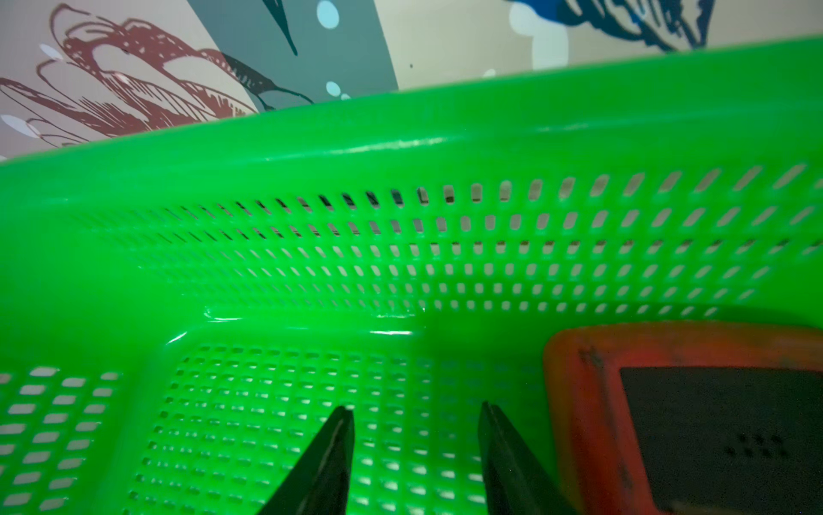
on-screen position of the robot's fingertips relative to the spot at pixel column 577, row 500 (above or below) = above
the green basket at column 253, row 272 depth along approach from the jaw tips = 4.7 cm
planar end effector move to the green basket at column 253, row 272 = left: 7.1 cm, up: 2.5 cm
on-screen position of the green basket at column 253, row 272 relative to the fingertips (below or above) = above
